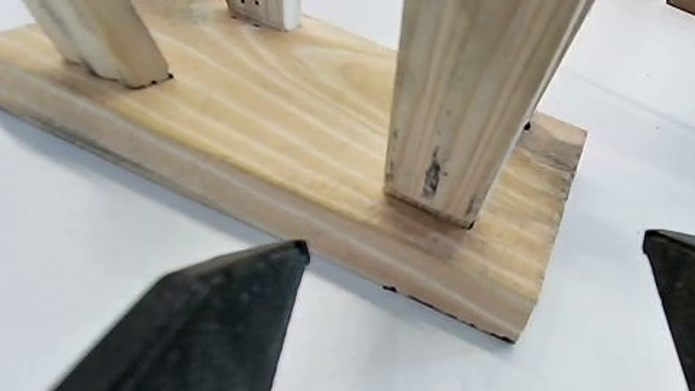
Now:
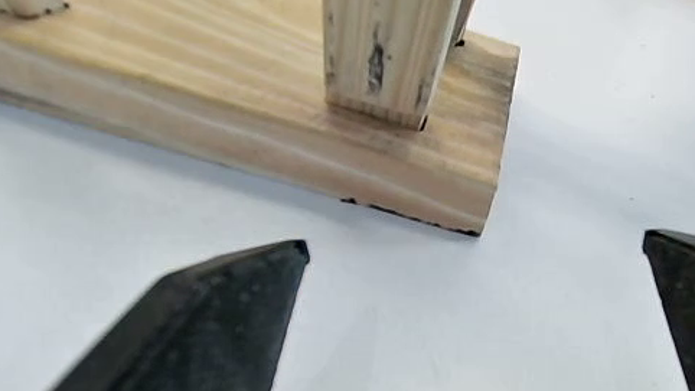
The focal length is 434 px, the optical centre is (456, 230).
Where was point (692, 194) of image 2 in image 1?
[693, 225]
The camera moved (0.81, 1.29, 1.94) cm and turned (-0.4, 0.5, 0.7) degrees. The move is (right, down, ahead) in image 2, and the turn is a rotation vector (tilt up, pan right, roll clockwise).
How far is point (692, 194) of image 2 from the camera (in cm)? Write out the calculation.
In image 1: (693, 225)
Lens distortion: small
Without the rotation = (693, 225) rotated by (0.4, -0.5, -0.7) degrees = (688, 219)
Parallax in y = 219 - 194 = 25 px
Pixels from centre = 219 - 230 = -11 px
Depth = (focal length × move down - pixels from centre × move ahead) / parallax = (434 × 1.29 - (-11) × 1.94) / 25 = (559.86 - (-21.34)) / 25 = 581.2 / 25 = 23.2 cm
